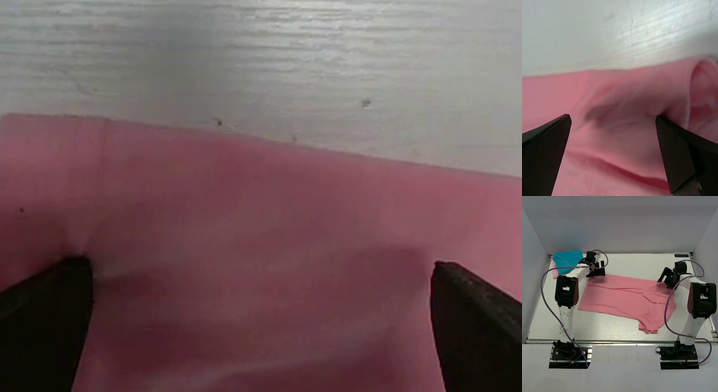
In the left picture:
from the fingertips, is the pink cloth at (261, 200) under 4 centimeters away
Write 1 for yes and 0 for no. 1
